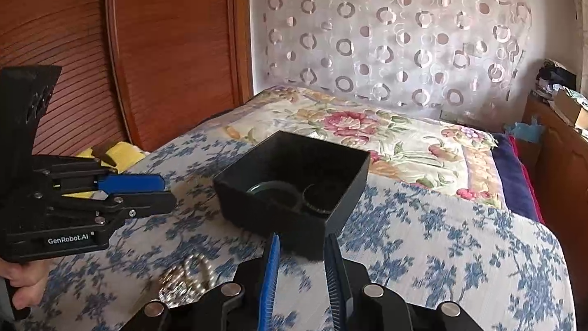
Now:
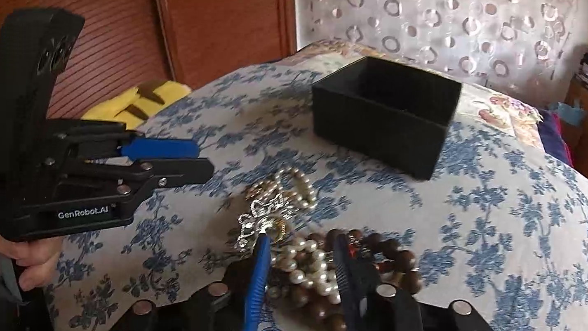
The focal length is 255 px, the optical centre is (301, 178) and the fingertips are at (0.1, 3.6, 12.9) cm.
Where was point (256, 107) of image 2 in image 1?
[181, 186]
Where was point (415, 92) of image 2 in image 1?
[328, 164]
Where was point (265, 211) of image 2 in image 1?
[172, 295]
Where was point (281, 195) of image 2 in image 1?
[184, 282]
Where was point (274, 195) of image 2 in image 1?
[179, 283]
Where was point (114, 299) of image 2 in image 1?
out of view
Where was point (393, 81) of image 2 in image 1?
[302, 155]
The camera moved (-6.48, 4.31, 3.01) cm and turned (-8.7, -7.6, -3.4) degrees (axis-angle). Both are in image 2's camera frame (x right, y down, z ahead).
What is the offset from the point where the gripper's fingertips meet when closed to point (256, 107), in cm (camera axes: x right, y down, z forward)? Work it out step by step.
In image 1: (181, 186)
Lens distortion: too large to triangulate
Depth ≈ 31.5 cm
Right of the camera ≈ -5.8 cm
Down from the camera ≈ -9.2 cm
Offset = (right, down, depth) − fingertips = (-5.8, -9.2, 31.5) − (0.1, 3.6, 12.9) = (-5.9, -12.8, 18.6) cm
Would the fingertips close on that exact spot? no
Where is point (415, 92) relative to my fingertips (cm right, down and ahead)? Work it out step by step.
In image 1: (328, 164)
Lens distortion: too large to triangulate
Depth ≈ 27.3 cm
Right of the camera ≈ 13.7 cm
Down from the camera ≈ -10.5 cm
Offset = (right, down, depth) − fingertips = (13.7, -10.5, 27.3) − (0.1, 3.6, 12.9) = (13.6, -14.1, 14.4) cm
Would the fingertips close on that exact spot? no
